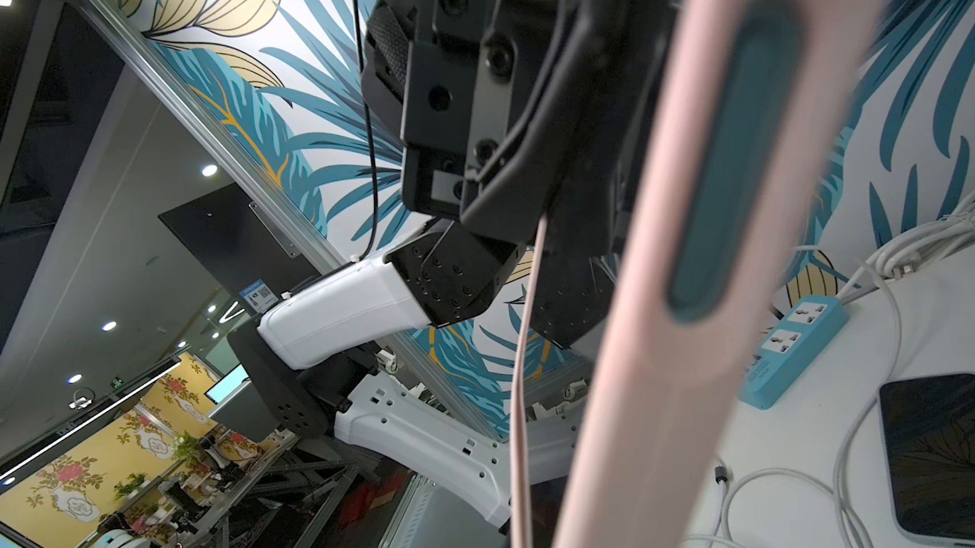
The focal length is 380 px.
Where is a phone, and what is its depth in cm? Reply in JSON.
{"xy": [955, 483], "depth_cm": 29.8}
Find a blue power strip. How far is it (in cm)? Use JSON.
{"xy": [800, 336], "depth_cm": 47.0}
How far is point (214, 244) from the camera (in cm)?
67.7
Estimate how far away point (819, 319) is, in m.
0.47
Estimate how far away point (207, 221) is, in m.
0.67
